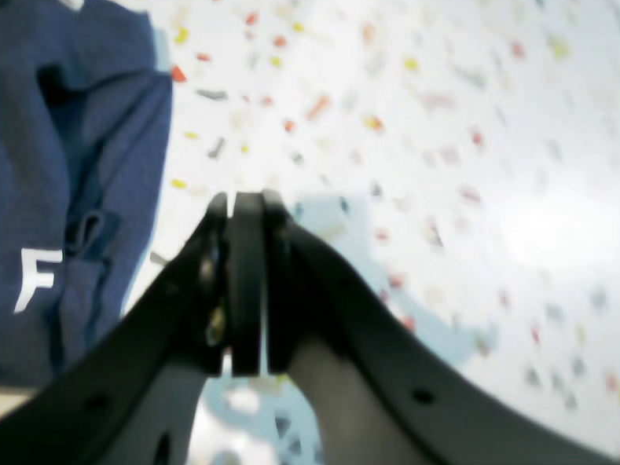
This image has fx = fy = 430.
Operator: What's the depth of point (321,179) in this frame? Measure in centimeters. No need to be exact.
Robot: around 25 cm
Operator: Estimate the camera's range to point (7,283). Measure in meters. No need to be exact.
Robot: around 0.21 m
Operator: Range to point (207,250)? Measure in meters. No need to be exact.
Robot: around 0.09 m
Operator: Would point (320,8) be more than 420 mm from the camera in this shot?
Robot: no
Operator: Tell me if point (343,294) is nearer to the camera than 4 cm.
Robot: no
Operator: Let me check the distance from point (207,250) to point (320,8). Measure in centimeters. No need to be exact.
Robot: around 23 cm
